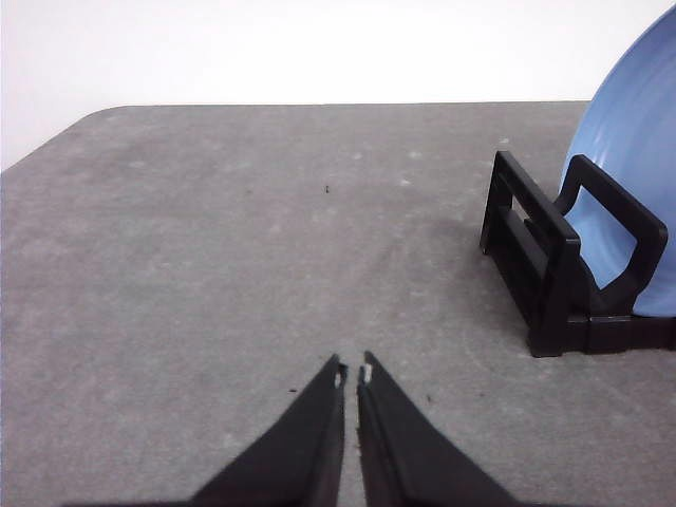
Does the spot at pixel (x=457, y=33) appear deeper in the image than the spot at pixel (x=81, y=243)? -> yes
How far away from the viewer does the spot at pixel (x=571, y=180) sit, in centimetres? Round it. -> roughly 34 centimetres
Is the camera closer to the spot at pixel (x=307, y=44) than to the spot at pixel (x=213, y=271)? -> no
So how far is the spot at pixel (x=567, y=18) from the spot at pixel (x=457, y=33), in centimetres? Round it. -> roughly 14 centimetres
What's the spatial distance between the spot at pixel (x=213, y=271) and the spot at pixel (x=81, y=243), in centimetres? Round it. -> roughly 13 centimetres
